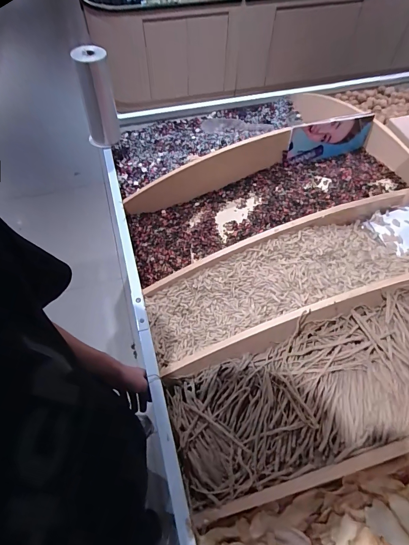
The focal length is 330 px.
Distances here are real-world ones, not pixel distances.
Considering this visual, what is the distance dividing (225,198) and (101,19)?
206.1cm

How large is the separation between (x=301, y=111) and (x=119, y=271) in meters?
1.166

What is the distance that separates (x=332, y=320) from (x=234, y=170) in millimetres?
509

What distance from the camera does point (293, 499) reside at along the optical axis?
1.834 ft

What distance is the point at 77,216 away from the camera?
194.6 cm

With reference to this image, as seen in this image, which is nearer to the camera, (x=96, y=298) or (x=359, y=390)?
(x=359, y=390)

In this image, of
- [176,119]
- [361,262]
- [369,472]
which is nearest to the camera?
[369,472]

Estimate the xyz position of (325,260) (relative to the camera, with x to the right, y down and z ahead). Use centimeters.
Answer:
(25.9, -2.5, 70.5)

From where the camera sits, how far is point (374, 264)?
0.677 m

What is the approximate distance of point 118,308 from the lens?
5.675 feet

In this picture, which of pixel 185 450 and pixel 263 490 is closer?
pixel 263 490

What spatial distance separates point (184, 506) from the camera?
57.2 centimetres

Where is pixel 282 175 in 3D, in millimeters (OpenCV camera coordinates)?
(223, -274, 938)

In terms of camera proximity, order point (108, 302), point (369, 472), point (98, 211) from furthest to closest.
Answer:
1. point (98, 211)
2. point (108, 302)
3. point (369, 472)

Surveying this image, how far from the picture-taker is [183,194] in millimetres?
980

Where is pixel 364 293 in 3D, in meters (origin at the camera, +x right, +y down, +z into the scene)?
(0.297, 0.039, 0.612)

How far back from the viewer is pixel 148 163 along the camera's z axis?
110.5cm

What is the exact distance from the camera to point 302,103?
118.9 cm

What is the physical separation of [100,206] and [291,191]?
1440 millimetres

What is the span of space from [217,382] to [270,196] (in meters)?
0.530

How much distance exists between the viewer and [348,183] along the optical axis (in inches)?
34.38

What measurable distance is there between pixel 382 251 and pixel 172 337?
1.611 ft
